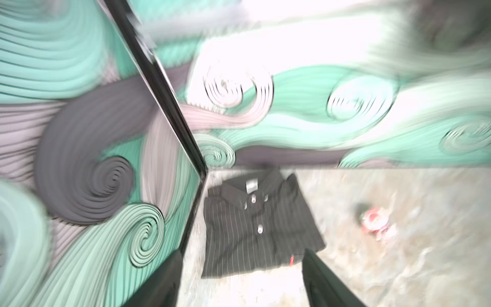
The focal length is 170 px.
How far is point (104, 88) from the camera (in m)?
0.29
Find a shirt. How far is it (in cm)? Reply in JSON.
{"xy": [255, 228], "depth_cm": 40.6}
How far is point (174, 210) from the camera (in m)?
0.48
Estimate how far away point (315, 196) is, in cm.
46.8
